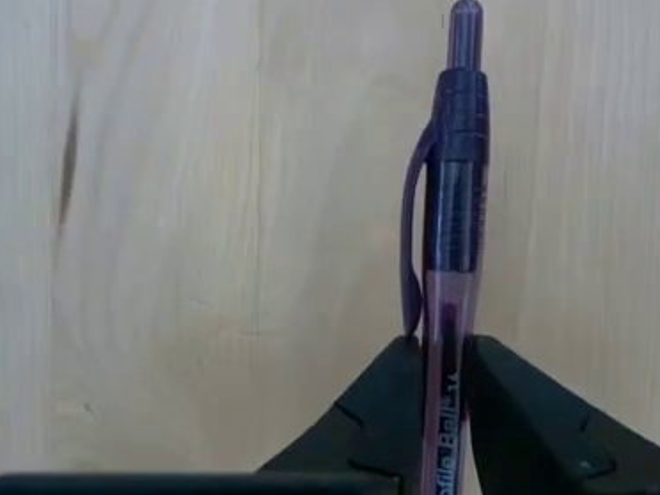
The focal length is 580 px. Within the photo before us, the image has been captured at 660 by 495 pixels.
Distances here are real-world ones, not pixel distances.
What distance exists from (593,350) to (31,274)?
12.7 centimetres

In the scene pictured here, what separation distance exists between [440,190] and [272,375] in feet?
0.193

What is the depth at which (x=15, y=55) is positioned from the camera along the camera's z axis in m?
0.136

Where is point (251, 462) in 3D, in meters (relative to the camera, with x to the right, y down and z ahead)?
(-0.017, 0.048, 0.128)

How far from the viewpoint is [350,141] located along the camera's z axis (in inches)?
5.13

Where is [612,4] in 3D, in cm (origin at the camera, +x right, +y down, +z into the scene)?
(6.6, -5.7, 12.9)

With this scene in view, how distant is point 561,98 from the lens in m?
0.128

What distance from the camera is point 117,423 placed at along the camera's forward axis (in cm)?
13.0

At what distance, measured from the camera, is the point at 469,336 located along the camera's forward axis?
98 millimetres

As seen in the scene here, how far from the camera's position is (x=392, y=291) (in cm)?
12.8

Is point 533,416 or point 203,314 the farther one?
point 203,314

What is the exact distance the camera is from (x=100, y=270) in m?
0.132

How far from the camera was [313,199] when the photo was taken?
13.0 centimetres

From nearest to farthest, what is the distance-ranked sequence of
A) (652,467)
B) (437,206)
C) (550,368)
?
(652,467), (437,206), (550,368)

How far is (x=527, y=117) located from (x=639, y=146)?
0.027 m

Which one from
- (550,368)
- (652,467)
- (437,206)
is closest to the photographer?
(652,467)

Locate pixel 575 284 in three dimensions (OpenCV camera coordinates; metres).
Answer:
(0.056, 0.009, 0.126)

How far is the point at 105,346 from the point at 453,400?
7.8 cm

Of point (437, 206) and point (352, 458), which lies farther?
point (437, 206)

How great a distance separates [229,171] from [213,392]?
0.161 ft

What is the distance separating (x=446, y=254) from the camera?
96 mm

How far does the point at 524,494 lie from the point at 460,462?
0.089ft

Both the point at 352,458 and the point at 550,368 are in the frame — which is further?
the point at 550,368
